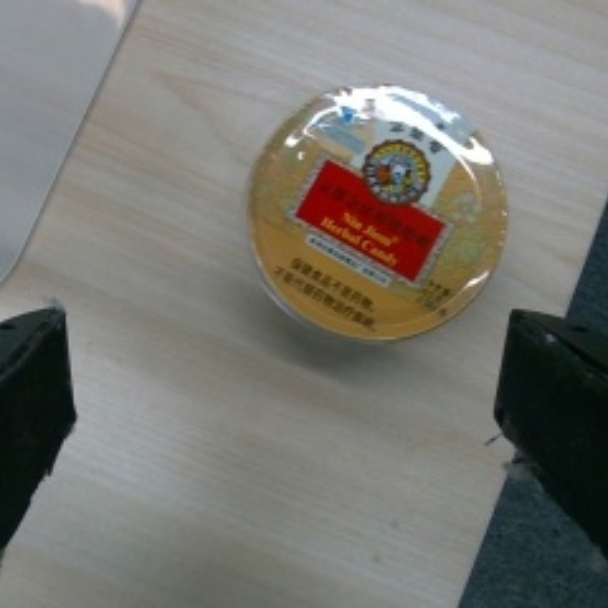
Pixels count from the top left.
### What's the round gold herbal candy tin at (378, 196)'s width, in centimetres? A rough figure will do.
Approx. 7 centimetres.

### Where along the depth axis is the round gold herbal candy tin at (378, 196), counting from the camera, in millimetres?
Approx. 147 millimetres.

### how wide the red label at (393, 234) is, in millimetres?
Approx. 14 millimetres.

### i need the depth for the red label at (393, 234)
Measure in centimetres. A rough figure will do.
Approx. 15 centimetres.

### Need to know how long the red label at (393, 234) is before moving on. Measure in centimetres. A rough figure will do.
Approx. 4 centimetres.

